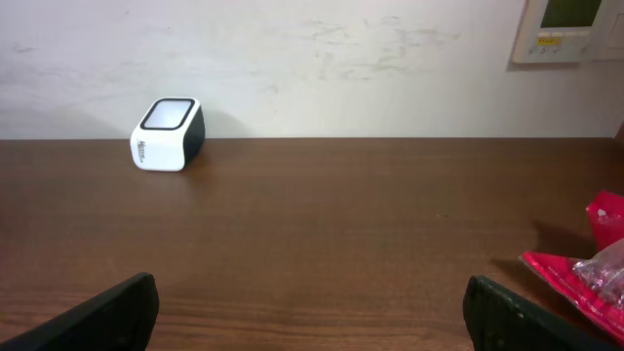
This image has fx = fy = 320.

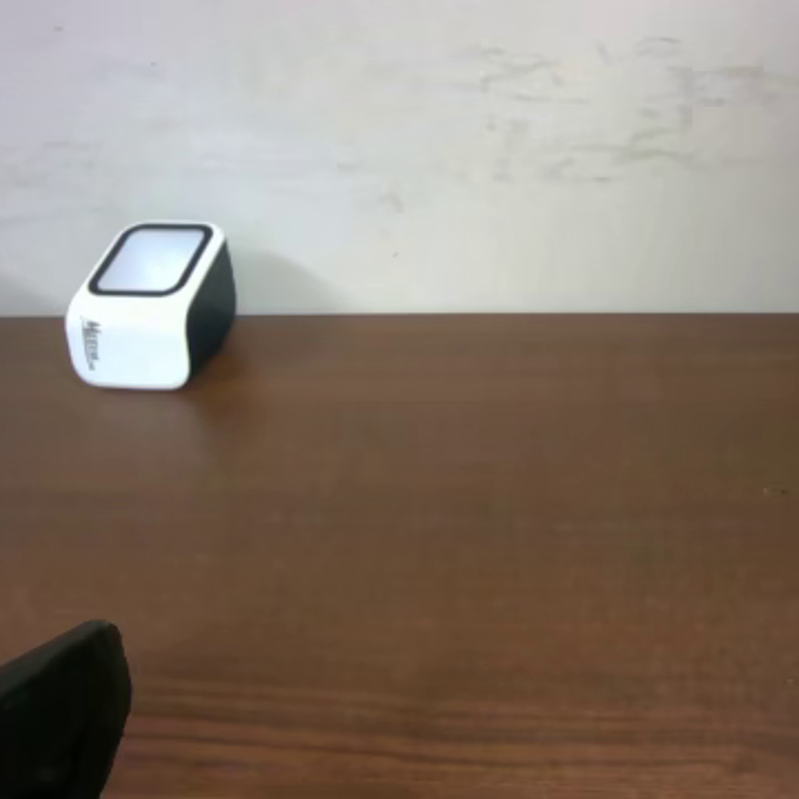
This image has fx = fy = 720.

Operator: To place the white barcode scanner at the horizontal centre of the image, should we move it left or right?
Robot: Right.
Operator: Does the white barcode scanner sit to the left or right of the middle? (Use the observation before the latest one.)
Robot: Left.
